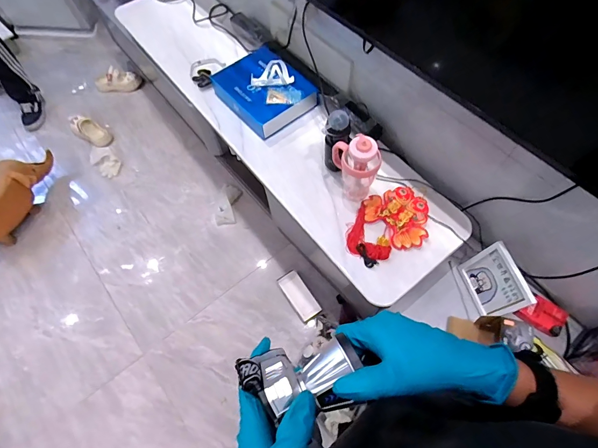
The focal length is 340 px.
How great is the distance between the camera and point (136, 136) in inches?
77.18

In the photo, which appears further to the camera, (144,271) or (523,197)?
(144,271)

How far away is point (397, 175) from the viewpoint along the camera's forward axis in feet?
3.515

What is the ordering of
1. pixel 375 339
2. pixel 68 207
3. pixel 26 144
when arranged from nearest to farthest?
pixel 375 339
pixel 68 207
pixel 26 144

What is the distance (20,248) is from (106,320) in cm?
58.8

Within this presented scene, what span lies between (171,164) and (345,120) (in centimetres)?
123.4

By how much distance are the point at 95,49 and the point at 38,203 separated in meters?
1.141

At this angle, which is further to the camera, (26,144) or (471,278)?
(26,144)

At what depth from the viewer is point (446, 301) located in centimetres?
98.2

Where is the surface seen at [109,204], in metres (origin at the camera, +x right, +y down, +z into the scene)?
(-0.957, -0.097, 1.775)

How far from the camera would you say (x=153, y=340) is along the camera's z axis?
56.97 inches

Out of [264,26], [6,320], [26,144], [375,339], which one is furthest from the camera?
[26,144]

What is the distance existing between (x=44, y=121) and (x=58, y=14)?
73.1cm

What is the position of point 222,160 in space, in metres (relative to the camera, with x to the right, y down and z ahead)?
(-0.365, -0.306, 1.655)

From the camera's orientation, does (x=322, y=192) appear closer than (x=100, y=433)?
Yes

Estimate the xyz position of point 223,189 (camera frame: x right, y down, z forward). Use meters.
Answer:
(-0.382, -0.178, 1.769)

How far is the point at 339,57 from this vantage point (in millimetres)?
1099

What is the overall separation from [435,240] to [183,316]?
1094mm

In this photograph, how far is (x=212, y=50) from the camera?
1372 millimetres

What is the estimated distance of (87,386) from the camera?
1373mm

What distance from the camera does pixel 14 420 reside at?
4.350 ft

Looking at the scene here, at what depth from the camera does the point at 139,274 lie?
1.584 metres

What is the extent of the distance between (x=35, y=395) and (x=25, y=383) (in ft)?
0.246
